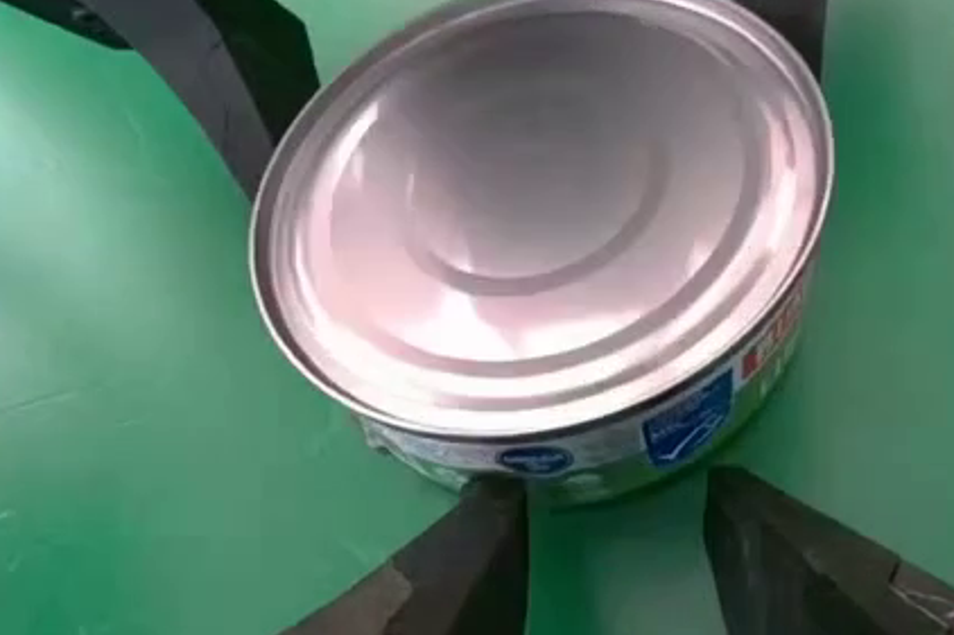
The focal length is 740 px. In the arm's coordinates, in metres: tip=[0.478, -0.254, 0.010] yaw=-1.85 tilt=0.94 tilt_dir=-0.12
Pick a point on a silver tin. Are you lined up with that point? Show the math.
Silver tin: at (545, 193)
Where the gripper would land if it went straight down: (623, 498)
Gap right in the picture ~ -0.003 m
Gap up in the picture ~ 0.026 m
Picture right, in the arm's axes = (cos(yaw), sin(yaw)) = (cos(-1.85), sin(-1.85)) = (-0.276, -0.961)
Picture up, in the arm's axes = (-sin(yaw), cos(yaw)) = (0.961, -0.276)
Move = gap right * picture right + gap up * picture up = -0.003 * (-0.276, -0.961) + 0.026 * (0.961, -0.276) = (0.026, -0.004) m
Goal = tip + move = (0.478, -0.254) + (0.026, -0.004) = (0.504, -0.258) m
Distance to move = sqrt(0.026**2 + (-0.004)**2) = 0.026 m
Lined up (within 0.02 m)? 0.026 >= 0.02, so no
